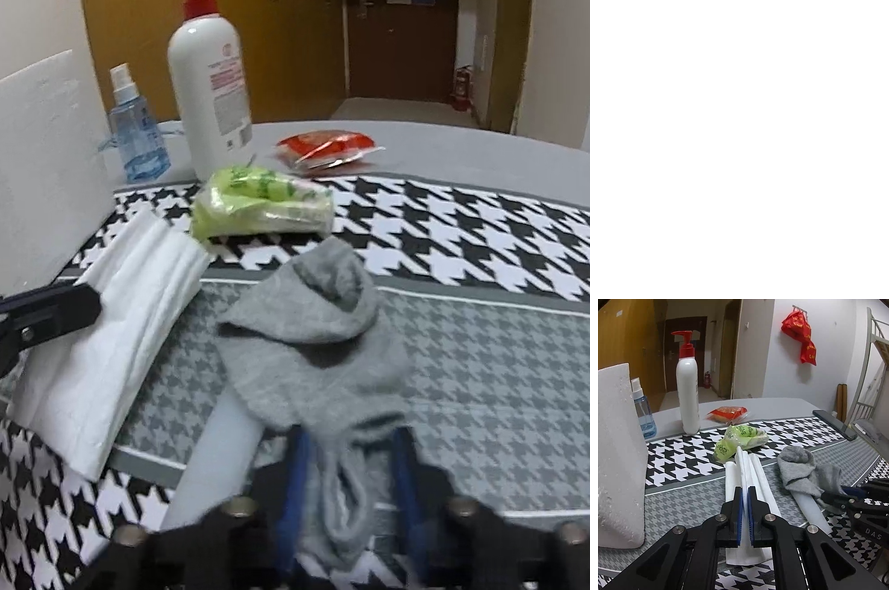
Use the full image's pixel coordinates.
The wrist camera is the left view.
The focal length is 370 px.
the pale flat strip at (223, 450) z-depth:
0.122 meters
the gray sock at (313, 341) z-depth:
0.140 meters
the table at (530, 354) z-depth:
0.140 meters
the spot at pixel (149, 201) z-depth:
0.312 meters
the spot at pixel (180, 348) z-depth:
0.174 meters
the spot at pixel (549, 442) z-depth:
0.109 meters
